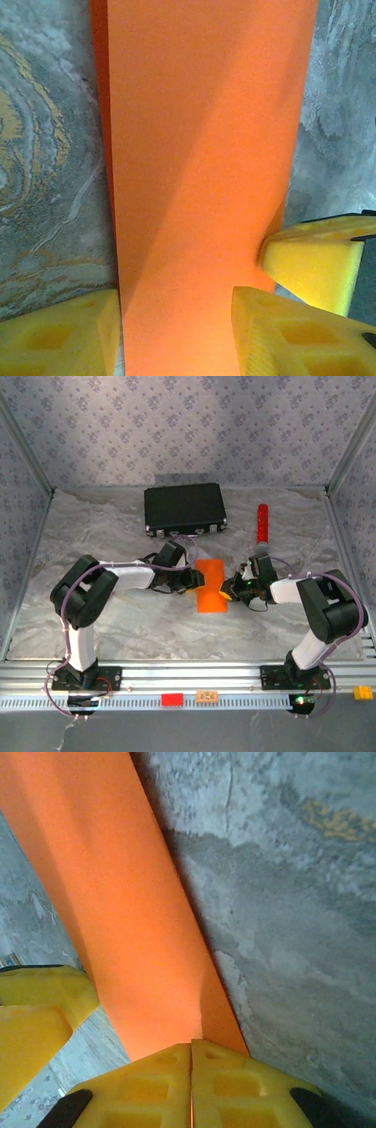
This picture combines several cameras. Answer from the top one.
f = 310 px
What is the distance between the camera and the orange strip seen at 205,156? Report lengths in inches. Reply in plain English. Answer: The camera is separated from the orange strip seen at 205,156 by 4.2 inches.
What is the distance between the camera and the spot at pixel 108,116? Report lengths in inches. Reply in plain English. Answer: The camera is separated from the spot at pixel 108,116 by 3.0 inches.
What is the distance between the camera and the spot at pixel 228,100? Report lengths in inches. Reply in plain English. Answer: The camera is separated from the spot at pixel 228,100 by 4.2 inches.
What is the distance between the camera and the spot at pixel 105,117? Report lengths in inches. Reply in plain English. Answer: The camera is separated from the spot at pixel 105,117 by 3.0 inches.
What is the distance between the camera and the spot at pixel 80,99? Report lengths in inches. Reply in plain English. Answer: The camera is separated from the spot at pixel 80,99 by 2.8 inches.
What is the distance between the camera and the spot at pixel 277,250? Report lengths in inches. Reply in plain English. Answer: The camera is separated from the spot at pixel 277,250 by 5.6 inches.
